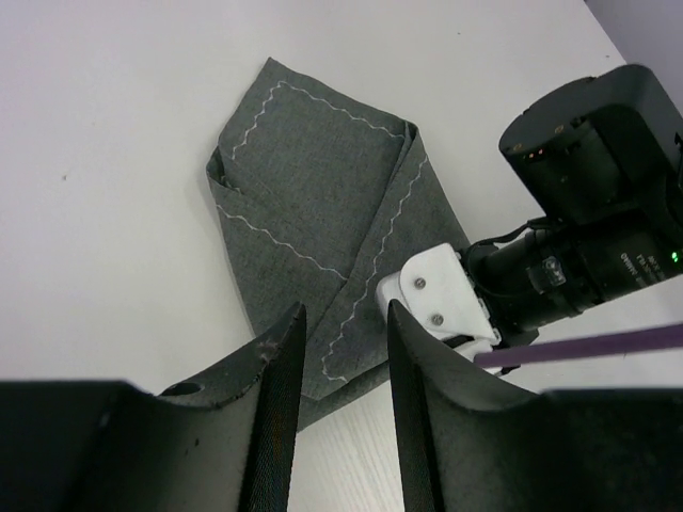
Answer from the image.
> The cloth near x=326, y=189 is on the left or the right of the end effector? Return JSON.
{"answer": "left"}
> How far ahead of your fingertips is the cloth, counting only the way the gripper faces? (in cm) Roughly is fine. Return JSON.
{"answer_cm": 23}
